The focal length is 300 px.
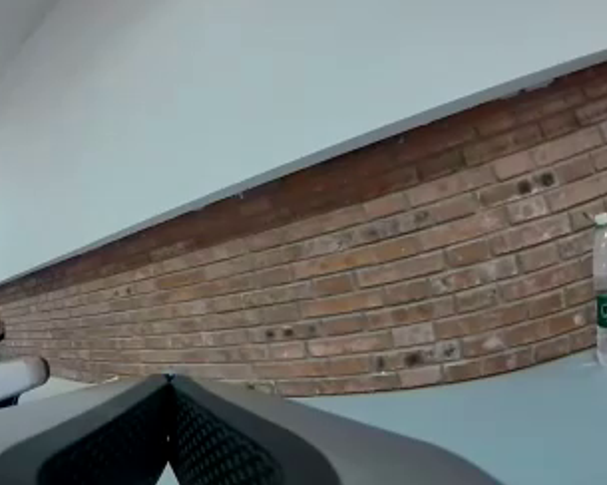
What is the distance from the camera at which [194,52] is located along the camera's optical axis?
0.835 metres

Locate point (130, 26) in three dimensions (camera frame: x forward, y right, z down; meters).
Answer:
(0.915, -0.611, -0.891)

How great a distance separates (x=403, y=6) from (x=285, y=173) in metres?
0.523

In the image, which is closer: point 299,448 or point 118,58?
point 299,448

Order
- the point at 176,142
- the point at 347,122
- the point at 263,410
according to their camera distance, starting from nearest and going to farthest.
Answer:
the point at 263,410
the point at 347,122
the point at 176,142

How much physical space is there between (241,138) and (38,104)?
1.333 metres

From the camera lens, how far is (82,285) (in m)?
1.147

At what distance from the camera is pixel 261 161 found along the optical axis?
30.80 inches

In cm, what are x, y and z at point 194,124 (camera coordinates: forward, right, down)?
(83.7, -30.9, -36.4)

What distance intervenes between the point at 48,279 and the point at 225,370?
1175 mm

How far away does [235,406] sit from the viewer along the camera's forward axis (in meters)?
0.086

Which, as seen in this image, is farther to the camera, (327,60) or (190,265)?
(190,265)

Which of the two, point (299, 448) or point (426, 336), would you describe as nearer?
point (299, 448)

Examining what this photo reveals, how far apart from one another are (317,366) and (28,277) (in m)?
1.728

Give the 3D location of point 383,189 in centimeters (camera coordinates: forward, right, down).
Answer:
(83.1, 20.9, -13.4)

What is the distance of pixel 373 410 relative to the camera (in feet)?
2.437

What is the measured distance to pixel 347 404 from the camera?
79.3 cm

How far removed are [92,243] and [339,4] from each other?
116.6 cm

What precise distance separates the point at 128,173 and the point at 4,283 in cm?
153.0

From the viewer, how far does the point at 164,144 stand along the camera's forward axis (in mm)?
867

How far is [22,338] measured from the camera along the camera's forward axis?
1.342 m

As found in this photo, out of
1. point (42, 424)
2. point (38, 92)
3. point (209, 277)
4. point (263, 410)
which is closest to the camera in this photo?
point (42, 424)

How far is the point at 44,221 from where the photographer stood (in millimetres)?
1071
